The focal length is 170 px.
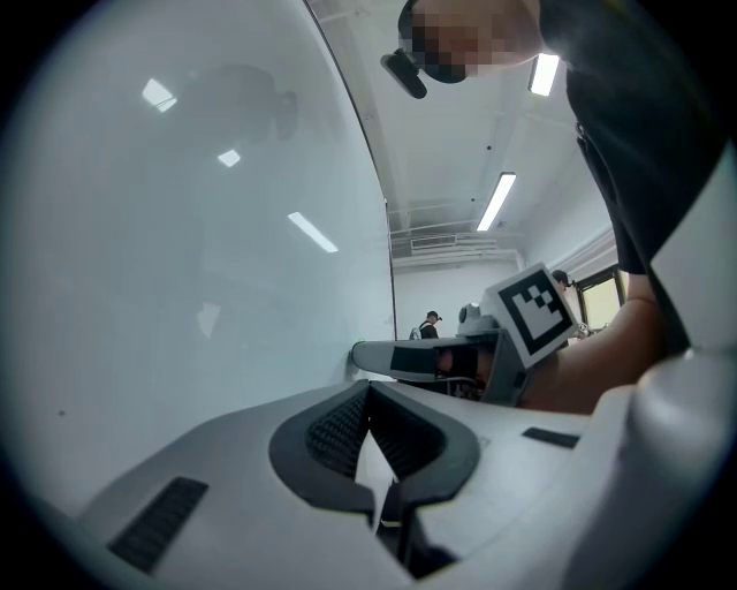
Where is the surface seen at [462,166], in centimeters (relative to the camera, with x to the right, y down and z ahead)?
(141.3, -193.8, 207.6)

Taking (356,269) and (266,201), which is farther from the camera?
(356,269)

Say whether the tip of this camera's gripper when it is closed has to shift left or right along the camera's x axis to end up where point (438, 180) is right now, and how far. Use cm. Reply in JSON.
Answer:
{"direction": "right", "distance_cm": 111.3}

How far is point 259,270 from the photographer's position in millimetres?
92

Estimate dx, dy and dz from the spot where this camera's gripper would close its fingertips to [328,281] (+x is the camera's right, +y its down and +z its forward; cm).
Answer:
(-4.9, -6.7, 6.6)

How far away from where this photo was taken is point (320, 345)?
15.1 cm

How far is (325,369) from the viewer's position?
153mm

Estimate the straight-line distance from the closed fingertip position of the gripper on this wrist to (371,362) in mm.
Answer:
40

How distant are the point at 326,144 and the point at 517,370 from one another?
0.300 meters

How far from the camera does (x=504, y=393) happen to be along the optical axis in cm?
8.7

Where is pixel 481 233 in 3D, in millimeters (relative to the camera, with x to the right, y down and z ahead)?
(2468, -1343, 3275)

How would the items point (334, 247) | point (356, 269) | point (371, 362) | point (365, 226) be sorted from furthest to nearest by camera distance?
point (365, 226), point (356, 269), point (334, 247), point (371, 362)

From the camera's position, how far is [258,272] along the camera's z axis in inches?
3.58

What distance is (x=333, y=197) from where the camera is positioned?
195mm

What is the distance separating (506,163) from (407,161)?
142.4 cm

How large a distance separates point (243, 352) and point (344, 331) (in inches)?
5.30

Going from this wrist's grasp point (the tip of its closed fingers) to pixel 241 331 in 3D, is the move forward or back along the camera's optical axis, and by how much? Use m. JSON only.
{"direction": "back", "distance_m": 0.033}

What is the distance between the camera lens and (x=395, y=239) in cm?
380.3

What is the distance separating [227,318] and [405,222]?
3.701 metres

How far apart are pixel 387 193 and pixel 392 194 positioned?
3.36 inches

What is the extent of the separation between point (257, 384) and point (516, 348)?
0.521 ft

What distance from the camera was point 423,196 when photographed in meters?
2.754

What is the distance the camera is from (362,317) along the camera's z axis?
0.269 meters

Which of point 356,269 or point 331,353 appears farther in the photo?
point 356,269

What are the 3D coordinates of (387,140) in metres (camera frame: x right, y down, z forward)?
(0.245, -2.002, 1.795)

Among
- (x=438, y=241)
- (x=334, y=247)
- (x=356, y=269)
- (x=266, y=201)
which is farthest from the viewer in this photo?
(x=438, y=241)

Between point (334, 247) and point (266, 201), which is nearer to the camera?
point (266, 201)
